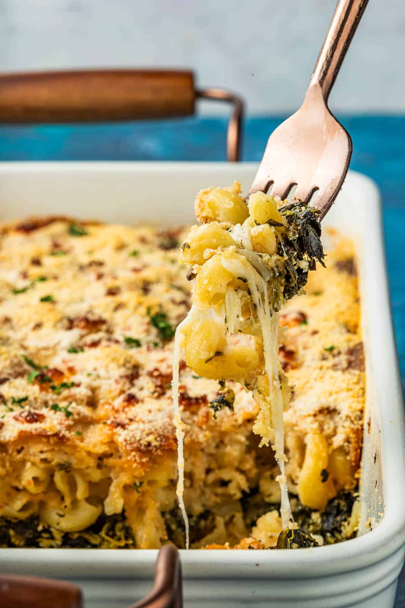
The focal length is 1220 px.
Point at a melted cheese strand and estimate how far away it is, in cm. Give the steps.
Position in the image: (271, 373)
Endpoints: (253, 269), (290, 522)
Apparent size = √((290 - 253)² + (522 - 269)²) = 256 px
Physical size ≈ 7.6 cm
Distance = focal length · physical size / apparent size = 1220 · 7.6 / 256 = 36.2 cm
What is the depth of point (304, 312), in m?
0.470
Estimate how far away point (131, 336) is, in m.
0.450
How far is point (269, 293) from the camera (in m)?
0.357
